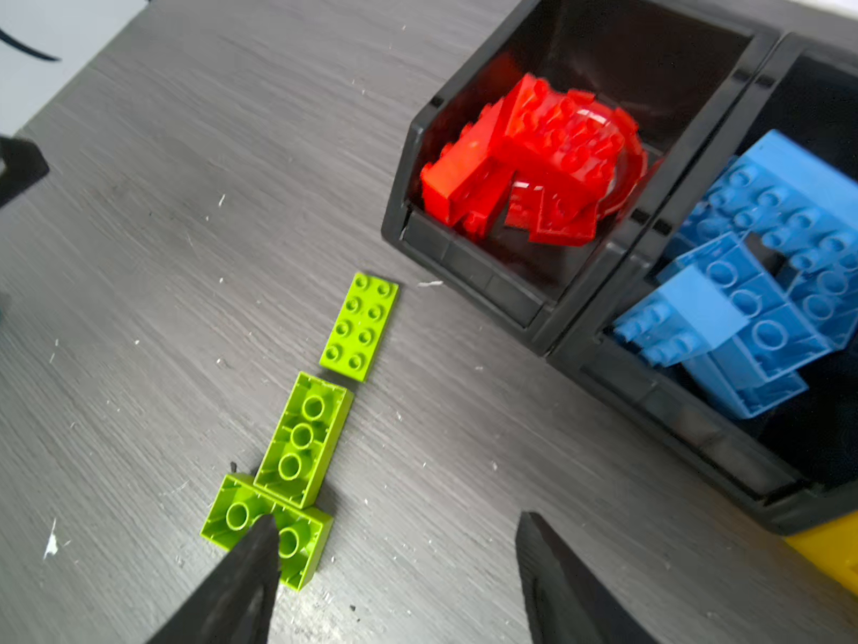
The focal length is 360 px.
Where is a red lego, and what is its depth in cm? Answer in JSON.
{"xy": [449, 177], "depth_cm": 19.1}
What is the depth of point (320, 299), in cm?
25.4
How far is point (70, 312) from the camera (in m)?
0.280
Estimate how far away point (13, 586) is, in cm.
22.5
